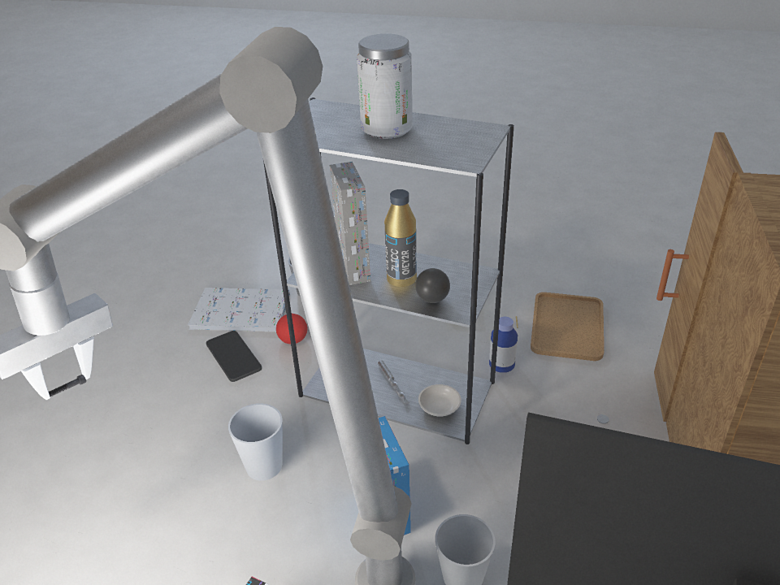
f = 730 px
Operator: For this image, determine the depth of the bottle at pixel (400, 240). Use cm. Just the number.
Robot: 118
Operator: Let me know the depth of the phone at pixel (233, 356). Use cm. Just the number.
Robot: 151
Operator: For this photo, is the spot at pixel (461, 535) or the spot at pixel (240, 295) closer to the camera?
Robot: spot at pixel (461, 535)
